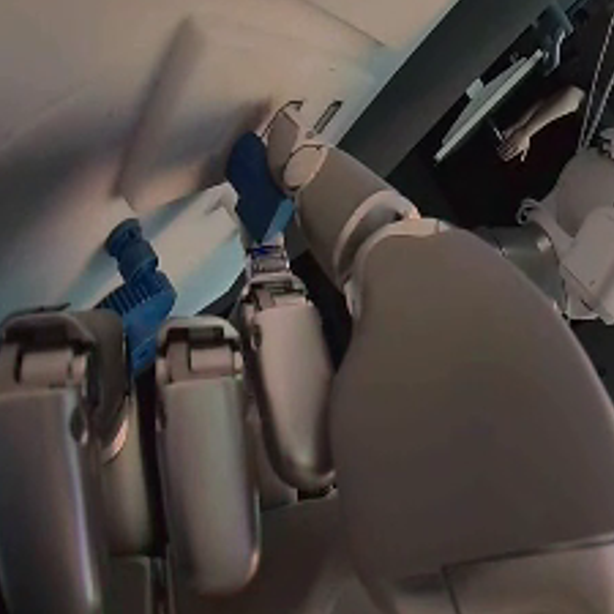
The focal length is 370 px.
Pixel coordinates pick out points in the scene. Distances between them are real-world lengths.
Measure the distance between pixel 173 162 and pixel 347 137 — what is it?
179 millimetres

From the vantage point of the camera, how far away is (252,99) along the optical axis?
109mm

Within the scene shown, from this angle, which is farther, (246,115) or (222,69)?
(246,115)

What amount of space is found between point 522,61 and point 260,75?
4.812 feet

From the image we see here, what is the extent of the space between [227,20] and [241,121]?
3.4 centimetres

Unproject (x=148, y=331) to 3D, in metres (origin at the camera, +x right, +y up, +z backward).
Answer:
(-0.074, -0.010, -0.164)

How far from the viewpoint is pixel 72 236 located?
0.102 meters

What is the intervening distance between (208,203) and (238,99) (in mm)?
68

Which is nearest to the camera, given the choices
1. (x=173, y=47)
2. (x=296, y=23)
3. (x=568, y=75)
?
(x=173, y=47)

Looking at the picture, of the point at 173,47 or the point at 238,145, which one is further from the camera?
the point at 238,145

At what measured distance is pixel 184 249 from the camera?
0.606 ft

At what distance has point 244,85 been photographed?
0.100 metres

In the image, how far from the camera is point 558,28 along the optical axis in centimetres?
83.9

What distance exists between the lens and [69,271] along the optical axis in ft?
0.374

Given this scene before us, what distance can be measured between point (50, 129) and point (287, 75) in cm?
7.5

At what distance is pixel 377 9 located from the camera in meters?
0.111

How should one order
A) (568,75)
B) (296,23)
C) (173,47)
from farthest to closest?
(568,75), (296,23), (173,47)

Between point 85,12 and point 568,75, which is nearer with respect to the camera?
point 85,12

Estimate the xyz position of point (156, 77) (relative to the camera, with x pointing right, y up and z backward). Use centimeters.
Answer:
(-3.9, 4.5, -8.2)

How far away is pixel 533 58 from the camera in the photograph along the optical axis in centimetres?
107.5

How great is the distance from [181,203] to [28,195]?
0.238 ft

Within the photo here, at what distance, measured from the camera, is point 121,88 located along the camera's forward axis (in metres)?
0.075

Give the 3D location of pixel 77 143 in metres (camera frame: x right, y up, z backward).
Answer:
(-0.056, 0.030, -0.077)
